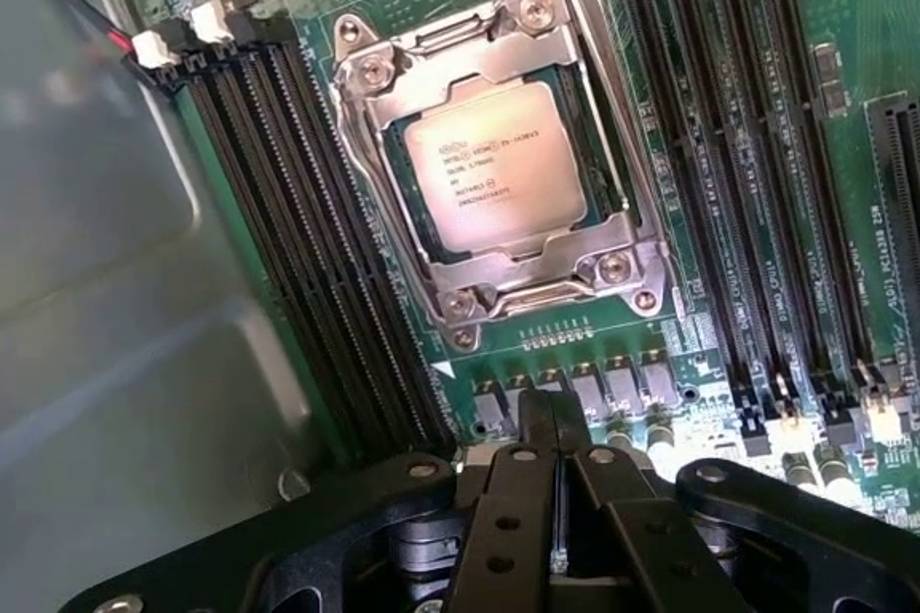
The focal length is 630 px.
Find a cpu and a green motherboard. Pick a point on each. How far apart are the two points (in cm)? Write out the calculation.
Cpu: at (491, 166), depth ≈ 16.8 cm
Green motherboard: at (885, 24), depth ≈ 14.5 cm
Offset in the image plane ≈ 9.7 cm
Depth offset = 16.8 − 14.5 = 2.3 cm
Straight-line distance = √(offset in the image plane² + depth offset²) = √(9.7² + 2.3²) = 10.0 cm
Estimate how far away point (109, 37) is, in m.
0.17
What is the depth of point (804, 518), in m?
0.09
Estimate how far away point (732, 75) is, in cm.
15.3
